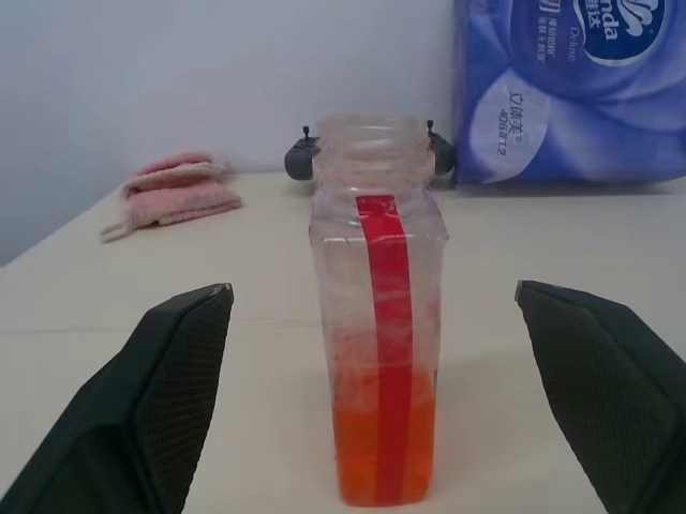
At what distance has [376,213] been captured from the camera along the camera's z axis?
0.147 metres

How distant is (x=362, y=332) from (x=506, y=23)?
44.8cm

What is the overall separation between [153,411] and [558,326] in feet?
0.243

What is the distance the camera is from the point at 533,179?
48.2 cm

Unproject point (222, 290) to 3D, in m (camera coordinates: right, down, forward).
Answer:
(-0.027, 0.007, 0.095)

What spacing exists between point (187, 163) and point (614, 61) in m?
0.537

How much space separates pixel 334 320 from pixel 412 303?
0.027 m

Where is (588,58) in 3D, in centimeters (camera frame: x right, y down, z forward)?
(26.2, -21.4, 44.7)

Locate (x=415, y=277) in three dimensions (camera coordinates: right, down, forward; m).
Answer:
(0.024, 0.006, 0.138)

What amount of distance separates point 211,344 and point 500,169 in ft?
1.483

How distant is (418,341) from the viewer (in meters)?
0.145

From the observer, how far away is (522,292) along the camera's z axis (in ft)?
0.322

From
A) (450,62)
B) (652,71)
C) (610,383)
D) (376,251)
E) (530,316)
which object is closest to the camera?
(610,383)

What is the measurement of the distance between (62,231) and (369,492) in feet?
1.534

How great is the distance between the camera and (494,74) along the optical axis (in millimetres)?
459

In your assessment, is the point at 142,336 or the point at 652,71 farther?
the point at 652,71

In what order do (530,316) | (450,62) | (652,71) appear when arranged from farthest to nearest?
(450,62) > (652,71) > (530,316)

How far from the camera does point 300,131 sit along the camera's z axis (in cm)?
61.6

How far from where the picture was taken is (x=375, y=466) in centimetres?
16.5

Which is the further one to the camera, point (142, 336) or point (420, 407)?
point (420, 407)

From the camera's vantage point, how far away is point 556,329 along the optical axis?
0.274 ft

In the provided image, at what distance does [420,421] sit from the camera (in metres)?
0.159
